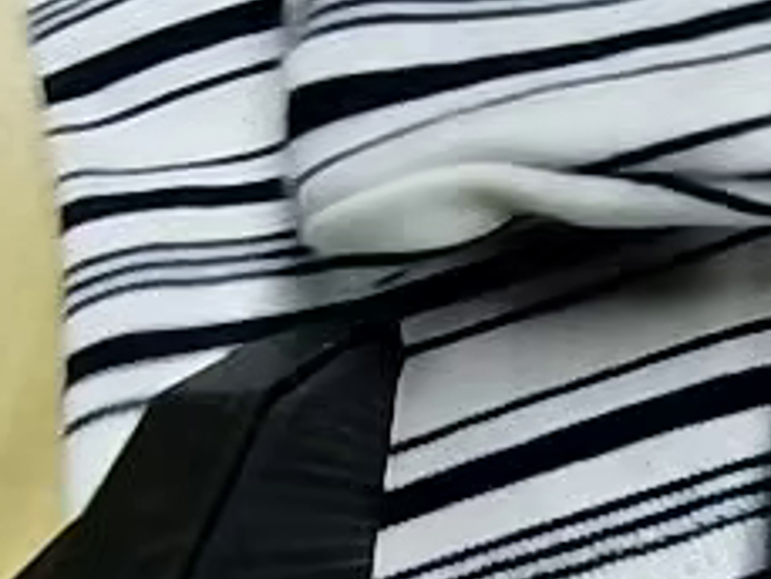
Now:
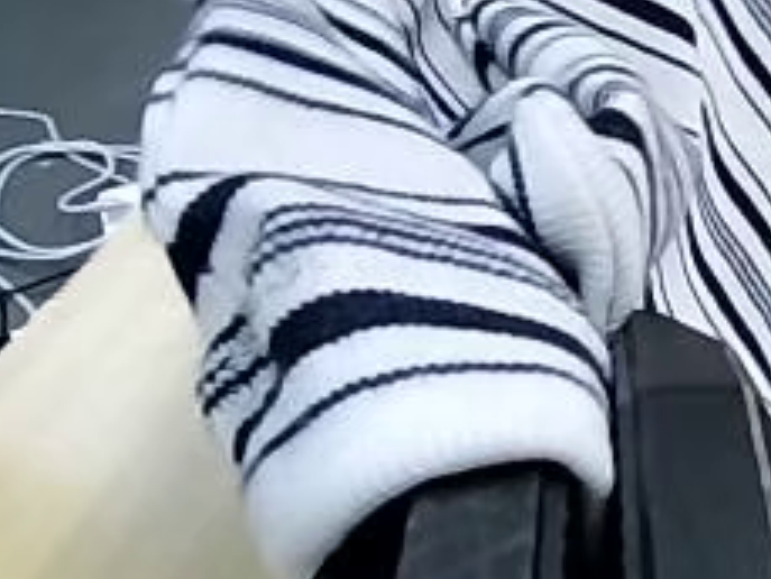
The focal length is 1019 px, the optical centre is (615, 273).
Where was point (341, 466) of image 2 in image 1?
moved
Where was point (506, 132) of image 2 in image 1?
moved
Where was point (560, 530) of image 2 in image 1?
on the gripper
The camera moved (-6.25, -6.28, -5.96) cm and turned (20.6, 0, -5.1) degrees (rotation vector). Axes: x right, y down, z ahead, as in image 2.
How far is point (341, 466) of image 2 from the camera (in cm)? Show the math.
Same point in image 1: it moved, so can't triangulate
Estimated depth ≈ 6.4 cm
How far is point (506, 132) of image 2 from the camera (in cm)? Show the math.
Same point in image 1: it moved, so can't triangulate
Estimated depth ≈ 9.9 cm
